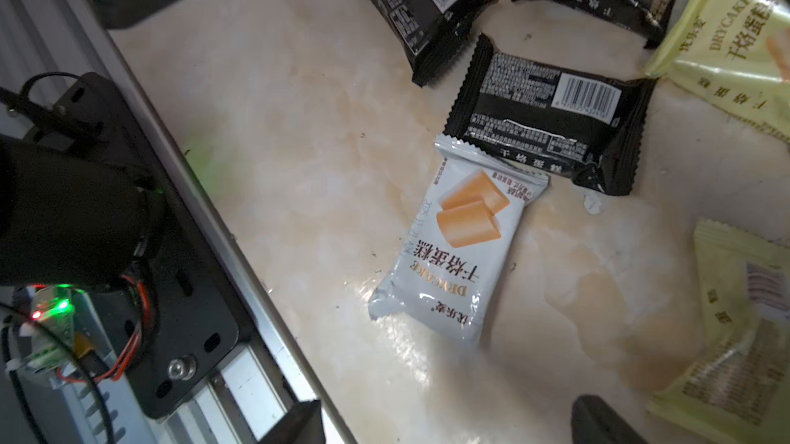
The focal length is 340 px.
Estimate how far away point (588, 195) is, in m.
0.160
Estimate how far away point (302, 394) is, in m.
0.173
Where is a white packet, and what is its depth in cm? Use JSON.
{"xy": [438, 283], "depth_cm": 15.2}
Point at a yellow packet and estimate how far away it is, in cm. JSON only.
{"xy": [754, 396], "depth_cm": 11.9}
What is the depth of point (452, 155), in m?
0.161
